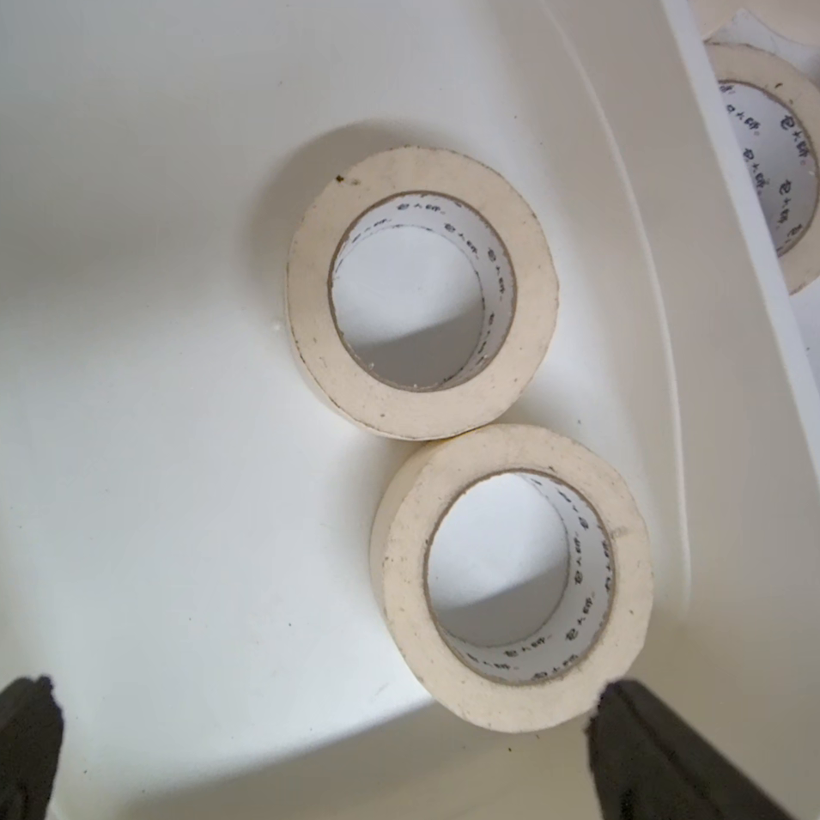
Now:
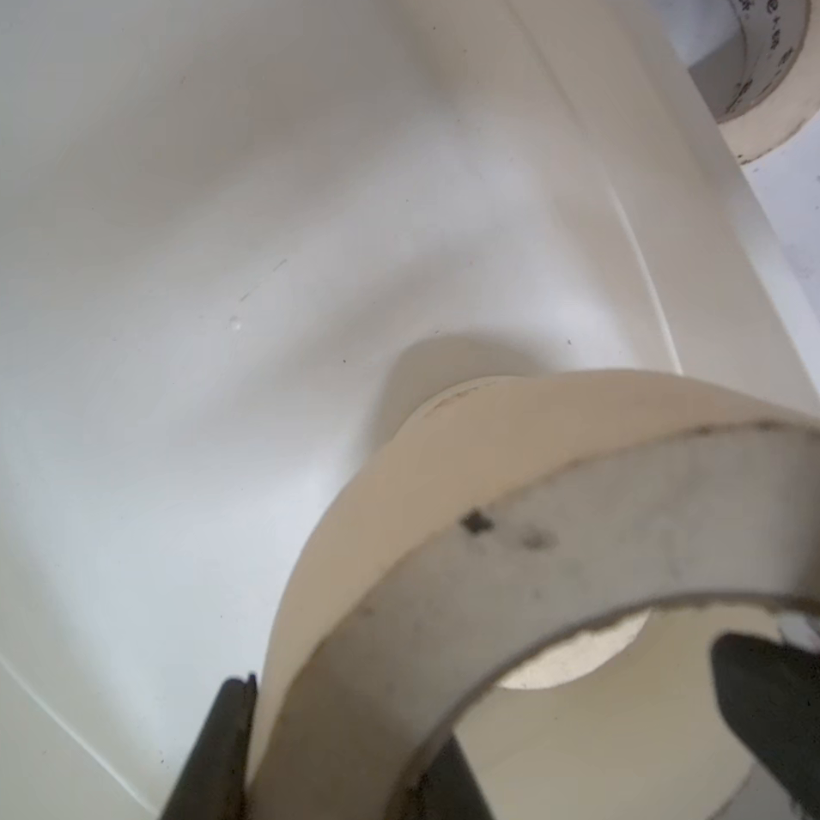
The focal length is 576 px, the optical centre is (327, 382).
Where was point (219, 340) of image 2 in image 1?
[256, 334]
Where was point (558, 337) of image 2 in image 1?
[572, 415]
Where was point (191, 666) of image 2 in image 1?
[142, 668]
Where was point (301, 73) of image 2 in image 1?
[393, 115]
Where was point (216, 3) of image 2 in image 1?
[329, 28]
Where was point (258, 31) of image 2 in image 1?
[361, 65]
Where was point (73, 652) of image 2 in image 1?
[12, 627]
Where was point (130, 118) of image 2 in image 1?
[219, 100]
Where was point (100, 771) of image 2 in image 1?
hidden
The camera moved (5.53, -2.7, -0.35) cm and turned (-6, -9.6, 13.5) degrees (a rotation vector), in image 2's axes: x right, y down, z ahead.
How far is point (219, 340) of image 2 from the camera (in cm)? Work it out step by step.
Match in image 1: (256, 334)
Lens distortion: small
Without the rotation = (256, 334) rotated by (6, 9.6, -13.5) degrees = (335, 280)
Disparity in x = 335 - 219 = 116 px
Pixels from centre = 335 - 327 = 8 px
Depth = (focal length * move right - pixels from centre * move ahead) / disparity = (576 * 5.53 - 8 * (-0.35)) / 116 = (3185.28 - (-2.8)) / 116 = 3188.08 / 116 = 27.5 cm
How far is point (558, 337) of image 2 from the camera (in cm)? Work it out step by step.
Match in image 1: (572, 415)
Lens distortion: small
Without the rotation = (572, 415) rotated by (6, 9.6, -13.5) degrees = (690, 279)
Disparity in x = 690 - 558 = 132 px
Pixels from centre = 690 - 327 = 363 px
Depth = (focal length * move right - pixels from centre * move ahead) / disparity = (576 * 5.53 - 363 * (-0.35)) / 132 = (3185.28 - (-127.05)) / 132 = 3312.33 / 132 = 25.1 cm
